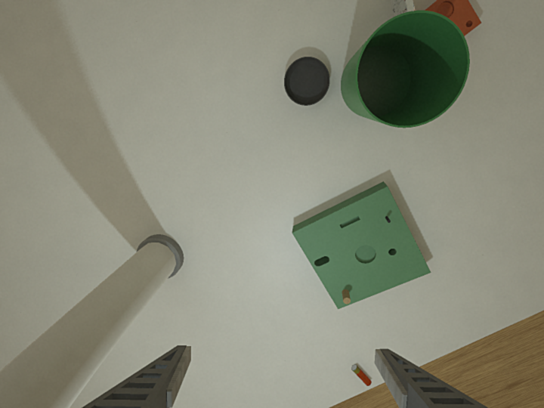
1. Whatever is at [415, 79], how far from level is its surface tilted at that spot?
~90°
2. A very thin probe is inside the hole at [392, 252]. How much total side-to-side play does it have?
~0.5 in
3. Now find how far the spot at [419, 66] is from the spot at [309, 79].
~6.1 in
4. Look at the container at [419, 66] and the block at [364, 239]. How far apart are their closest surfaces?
~4.1 in
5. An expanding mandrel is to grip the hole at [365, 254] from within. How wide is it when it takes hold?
~1.4 in
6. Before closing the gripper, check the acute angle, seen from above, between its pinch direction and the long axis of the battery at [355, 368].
~47°
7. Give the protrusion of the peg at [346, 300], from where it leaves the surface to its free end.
~1.0 in
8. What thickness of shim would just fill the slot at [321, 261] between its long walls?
~0.5 in
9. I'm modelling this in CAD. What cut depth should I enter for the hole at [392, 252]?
~0.8 in
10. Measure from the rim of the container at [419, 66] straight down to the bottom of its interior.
~7.0 in
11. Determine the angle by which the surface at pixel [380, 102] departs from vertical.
~90°
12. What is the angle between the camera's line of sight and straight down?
~20°
